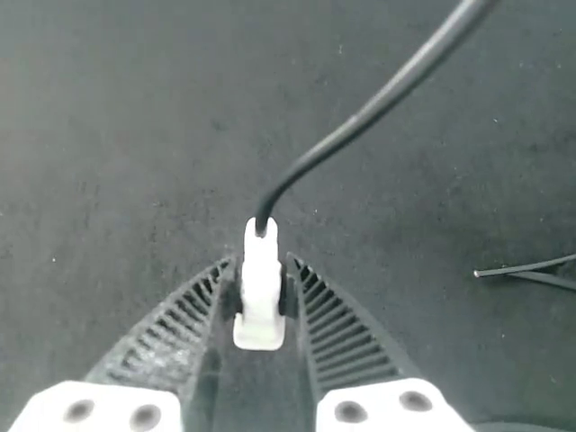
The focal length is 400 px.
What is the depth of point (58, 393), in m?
0.076
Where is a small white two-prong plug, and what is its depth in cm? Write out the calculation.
Pixel: (257, 302)
Opposite edges: (259, 237), (259, 349)
Apparent size = 349 - 237 = 112 px
True size ≈ 3.7 cm
Distance from the camera = focal length * true size / apparent size = 400 * 3.7 / 112 = 13.2 cm
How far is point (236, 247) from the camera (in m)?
0.233
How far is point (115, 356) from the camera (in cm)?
8.7
